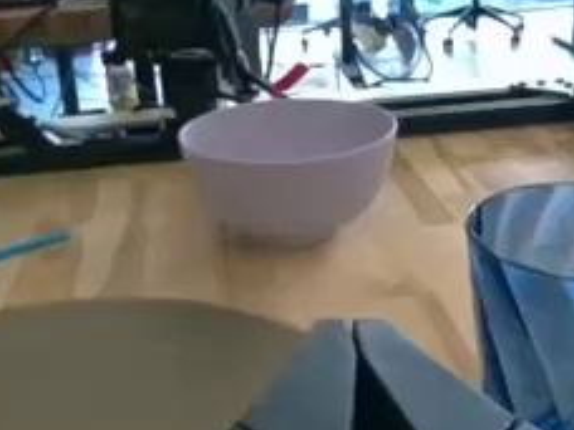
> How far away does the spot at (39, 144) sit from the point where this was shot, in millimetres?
Looks like 734 millimetres.
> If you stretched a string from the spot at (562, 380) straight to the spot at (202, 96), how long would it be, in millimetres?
That's roughly 514 millimetres.
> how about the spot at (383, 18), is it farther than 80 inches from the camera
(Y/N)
Y.
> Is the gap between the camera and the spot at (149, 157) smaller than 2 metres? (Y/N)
Y.
